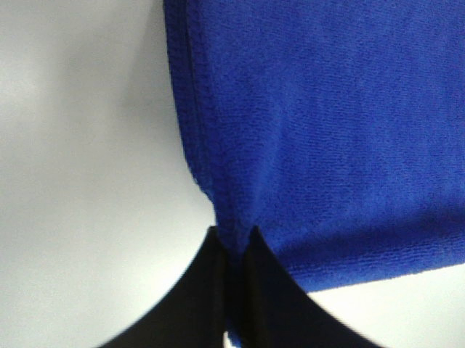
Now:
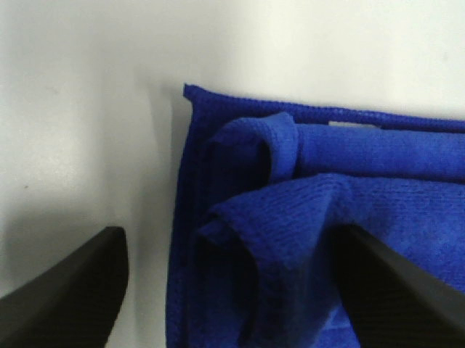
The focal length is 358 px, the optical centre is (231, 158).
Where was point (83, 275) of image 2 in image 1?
on the gripper
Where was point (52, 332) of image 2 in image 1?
on the gripper
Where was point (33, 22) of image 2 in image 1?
out of view
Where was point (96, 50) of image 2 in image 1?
out of view
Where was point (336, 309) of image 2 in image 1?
moved
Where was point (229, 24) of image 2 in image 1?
out of view
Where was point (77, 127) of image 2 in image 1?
out of view
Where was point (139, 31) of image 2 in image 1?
out of view
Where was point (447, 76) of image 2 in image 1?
out of view
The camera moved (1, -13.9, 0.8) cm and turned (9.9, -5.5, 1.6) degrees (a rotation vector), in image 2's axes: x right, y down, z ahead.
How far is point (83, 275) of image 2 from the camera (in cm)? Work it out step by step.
Match in image 1: it moves with the camera, so can't triangulate
Depth: about 8.7 cm
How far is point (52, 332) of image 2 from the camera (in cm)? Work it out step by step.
Match in image 1: it moves with the camera, so can't triangulate
Depth: about 7.1 cm
